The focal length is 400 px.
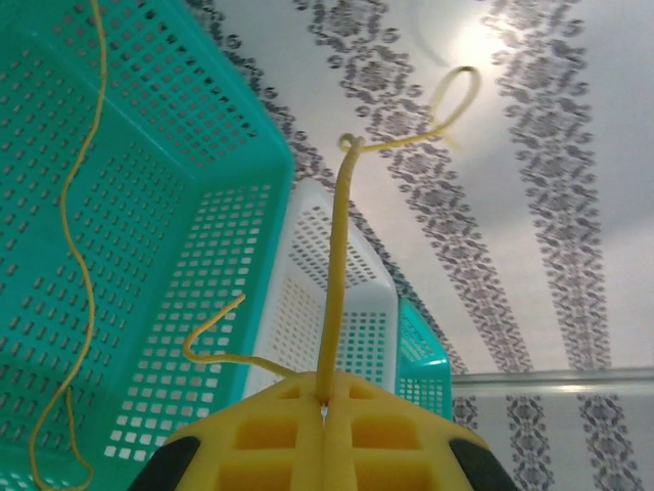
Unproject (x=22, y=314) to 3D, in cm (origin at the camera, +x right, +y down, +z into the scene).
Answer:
(-20.1, 4.4, 26.8)

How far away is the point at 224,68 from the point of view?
343mm

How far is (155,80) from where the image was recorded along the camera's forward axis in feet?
1.133

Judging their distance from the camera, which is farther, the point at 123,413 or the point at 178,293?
the point at 178,293

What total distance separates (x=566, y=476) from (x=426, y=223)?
1.949ft

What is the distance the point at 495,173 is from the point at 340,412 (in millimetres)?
446

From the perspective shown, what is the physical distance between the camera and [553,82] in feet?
1.190

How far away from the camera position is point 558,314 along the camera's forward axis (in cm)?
66.2

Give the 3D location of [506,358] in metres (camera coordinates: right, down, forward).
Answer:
(0.382, 0.225, 0.820)

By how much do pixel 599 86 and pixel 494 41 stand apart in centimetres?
10.9

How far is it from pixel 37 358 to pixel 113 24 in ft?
0.834

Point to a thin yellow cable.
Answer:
(337, 256)

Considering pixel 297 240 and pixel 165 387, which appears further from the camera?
pixel 297 240

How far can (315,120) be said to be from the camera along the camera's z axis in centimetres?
43.5

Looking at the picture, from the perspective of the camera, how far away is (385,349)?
1.782ft

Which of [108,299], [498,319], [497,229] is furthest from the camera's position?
[498,319]

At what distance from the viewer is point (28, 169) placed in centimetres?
28.8

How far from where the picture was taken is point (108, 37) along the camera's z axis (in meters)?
0.316
